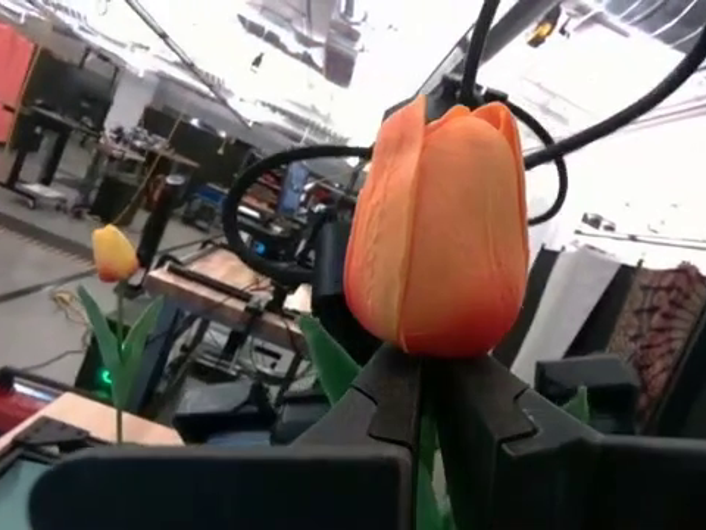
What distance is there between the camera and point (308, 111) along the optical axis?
17.015 feet

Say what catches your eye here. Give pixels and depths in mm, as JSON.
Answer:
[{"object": "orange tulip", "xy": [436, 228], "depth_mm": 86}]

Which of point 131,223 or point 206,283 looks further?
point 131,223

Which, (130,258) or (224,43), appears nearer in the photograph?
(130,258)

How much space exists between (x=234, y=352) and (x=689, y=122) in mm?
3580

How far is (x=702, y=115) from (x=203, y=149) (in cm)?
449.7

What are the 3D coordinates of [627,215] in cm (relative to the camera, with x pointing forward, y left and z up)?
(435.6, -261.3, 47.0)

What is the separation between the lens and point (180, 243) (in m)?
4.410

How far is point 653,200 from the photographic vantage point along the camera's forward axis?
4.023 metres

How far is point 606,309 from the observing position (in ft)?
10.965

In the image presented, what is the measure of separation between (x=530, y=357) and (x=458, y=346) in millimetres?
4180

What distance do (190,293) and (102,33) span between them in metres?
4.720

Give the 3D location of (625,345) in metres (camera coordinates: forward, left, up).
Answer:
(2.920, -1.746, -0.513)

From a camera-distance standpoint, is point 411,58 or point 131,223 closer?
point 411,58

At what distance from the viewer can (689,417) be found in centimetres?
58.3

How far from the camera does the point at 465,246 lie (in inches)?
3.35

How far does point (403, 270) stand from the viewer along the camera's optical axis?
0.086 meters

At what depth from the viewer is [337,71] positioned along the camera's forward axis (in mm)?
5095
